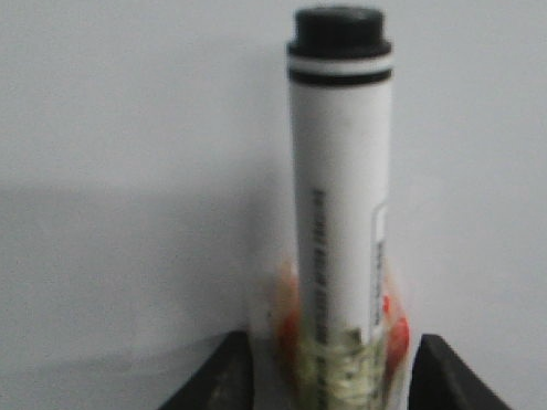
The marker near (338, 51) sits 7 cm from the gripper's fingertips.
